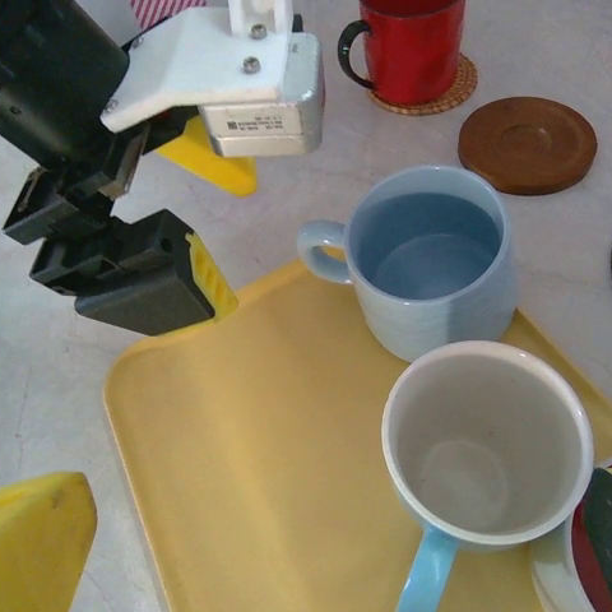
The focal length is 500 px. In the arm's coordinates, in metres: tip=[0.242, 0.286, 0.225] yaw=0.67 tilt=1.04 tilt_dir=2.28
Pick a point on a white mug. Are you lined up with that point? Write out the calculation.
White mug: at (487, 443)
Where the gripper would land, going straight down: (371, 585)
Error right in the image ~ 0.071 m
Error up in the image ~ 0.070 m
Image right, in the arm's axes = (cos(yaw), sin(yaw)) = (cos(0.67), sin(0.67)) = (0.784, 0.621)
Image up, in the arm's axes = (-sin(yaw), cos(yaw)) = (-0.621, 0.784)
Move = error right * image right + error up * image up = 0.071 * (0.784, 0.621) + 0.070 * (-0.621, 0.784) = (0.012, 0.099) m
Goal = tip + move = (0.242, 0.286) + (0.012, 0.099) = (0.254, 0.385) m
Length of the move = sqrt(0.012**2 + 0.099**2) = 0.100 m
Lined up (within 0.02 m)? 0.100 >= 0.02, so no
